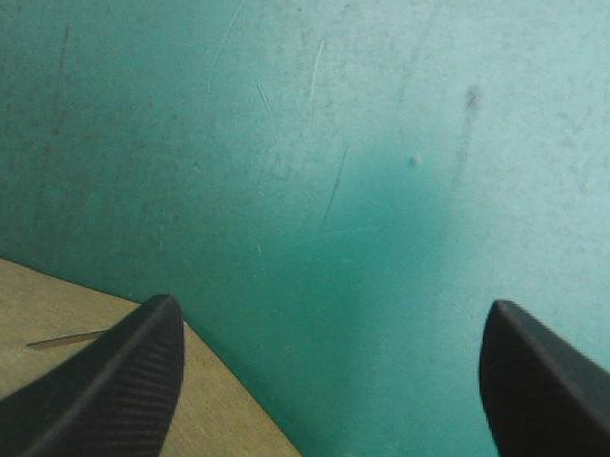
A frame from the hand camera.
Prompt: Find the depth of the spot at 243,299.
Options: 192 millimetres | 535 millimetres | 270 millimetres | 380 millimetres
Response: 270 millimetres

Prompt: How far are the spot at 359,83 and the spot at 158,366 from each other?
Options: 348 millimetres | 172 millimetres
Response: 172 millimetres

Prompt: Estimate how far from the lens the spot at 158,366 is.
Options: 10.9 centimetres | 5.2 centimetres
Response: 10.9 centimetres

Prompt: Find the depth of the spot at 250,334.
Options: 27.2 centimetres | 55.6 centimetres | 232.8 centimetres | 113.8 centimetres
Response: 27.2 centimetres

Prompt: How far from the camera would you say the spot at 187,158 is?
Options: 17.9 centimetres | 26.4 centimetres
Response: 26.4 centimetres

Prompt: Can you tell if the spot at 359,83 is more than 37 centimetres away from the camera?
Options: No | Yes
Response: No

